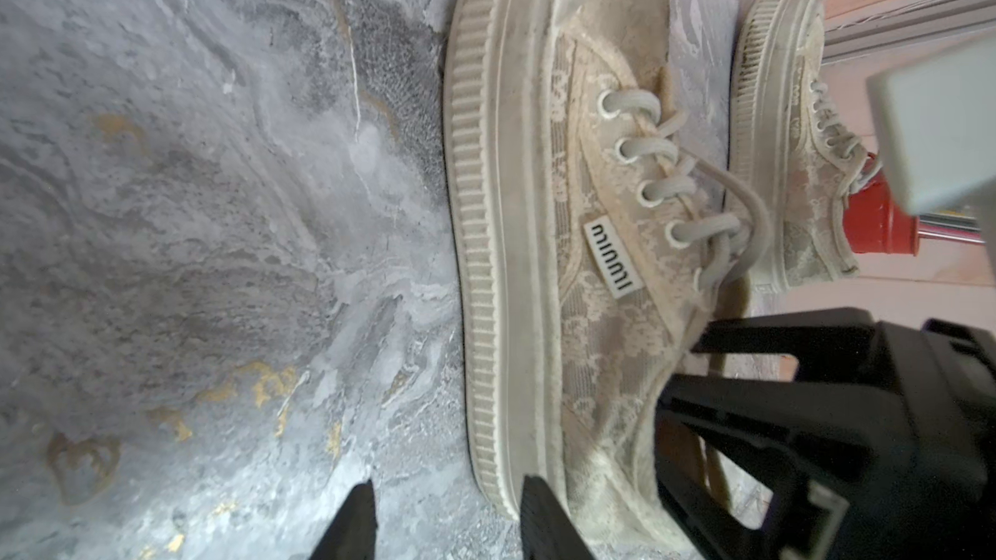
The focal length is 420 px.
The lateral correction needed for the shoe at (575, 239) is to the right.
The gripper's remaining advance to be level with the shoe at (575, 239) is 63 mm.
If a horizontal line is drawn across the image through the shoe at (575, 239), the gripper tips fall below it.
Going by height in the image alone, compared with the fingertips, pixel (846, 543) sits lower.
